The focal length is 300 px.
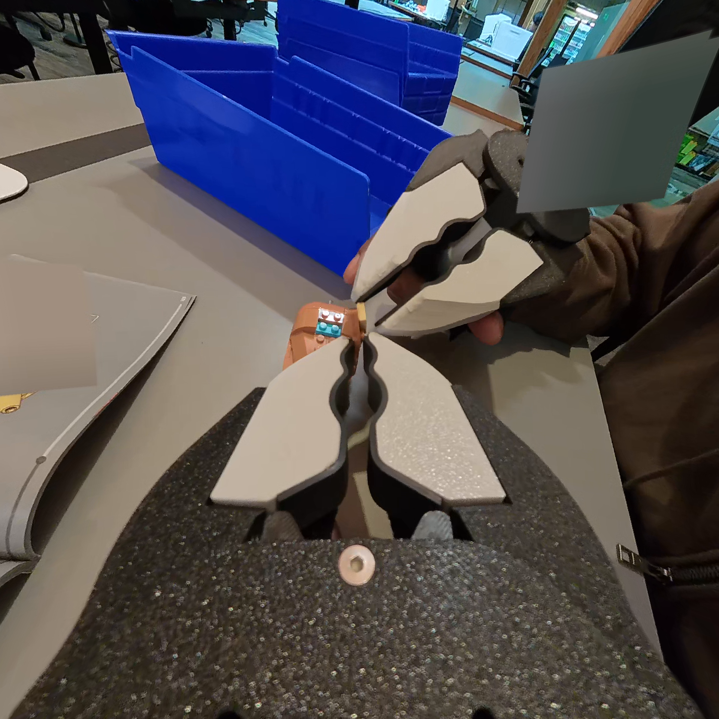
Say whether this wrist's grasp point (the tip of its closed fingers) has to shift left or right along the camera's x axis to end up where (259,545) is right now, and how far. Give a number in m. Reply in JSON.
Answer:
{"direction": "left", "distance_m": 0.017}

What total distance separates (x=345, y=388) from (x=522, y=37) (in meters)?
6.403

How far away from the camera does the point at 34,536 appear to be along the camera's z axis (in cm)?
13.7

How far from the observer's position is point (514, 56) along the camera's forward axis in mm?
4264

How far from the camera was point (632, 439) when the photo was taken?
0.258 meters

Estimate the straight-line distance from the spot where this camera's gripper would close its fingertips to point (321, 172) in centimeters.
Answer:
16.6

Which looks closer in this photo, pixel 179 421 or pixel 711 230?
pixel 179 421

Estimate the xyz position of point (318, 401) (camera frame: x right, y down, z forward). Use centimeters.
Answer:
(-1.2, 1.2, 9.0)

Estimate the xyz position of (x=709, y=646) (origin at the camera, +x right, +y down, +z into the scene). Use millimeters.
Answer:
(194, 159, 167)

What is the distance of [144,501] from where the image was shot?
0.063 metres

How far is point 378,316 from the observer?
0.952 feet

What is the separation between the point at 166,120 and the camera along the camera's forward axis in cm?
29.3

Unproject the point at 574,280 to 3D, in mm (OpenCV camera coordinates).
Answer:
(199, -73, 279)

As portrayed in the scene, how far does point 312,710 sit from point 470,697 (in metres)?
0.020

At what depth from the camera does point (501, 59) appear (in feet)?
14.069

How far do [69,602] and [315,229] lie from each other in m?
0.283

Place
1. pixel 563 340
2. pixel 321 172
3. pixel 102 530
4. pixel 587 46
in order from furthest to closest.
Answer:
1. pixel 587 46
2. pixel 563 340
3. pixel 321 172
4. pixel 102 530

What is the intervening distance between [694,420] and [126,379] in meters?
0.385

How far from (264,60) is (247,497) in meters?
0.534

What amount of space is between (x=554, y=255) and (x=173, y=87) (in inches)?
13.18

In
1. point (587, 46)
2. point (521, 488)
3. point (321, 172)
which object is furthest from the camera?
point (587, 46)

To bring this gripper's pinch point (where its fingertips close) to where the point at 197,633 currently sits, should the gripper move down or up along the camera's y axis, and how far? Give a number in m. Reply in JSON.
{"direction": "down", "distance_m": 0.048}

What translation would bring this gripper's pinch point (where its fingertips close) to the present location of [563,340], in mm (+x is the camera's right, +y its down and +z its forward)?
(227, -11, 189)

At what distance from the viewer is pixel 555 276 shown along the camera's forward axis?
14.8 cm

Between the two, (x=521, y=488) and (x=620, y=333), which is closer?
(x=521, y=488)

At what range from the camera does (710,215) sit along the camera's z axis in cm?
25.6

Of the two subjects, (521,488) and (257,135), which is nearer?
(521,488)
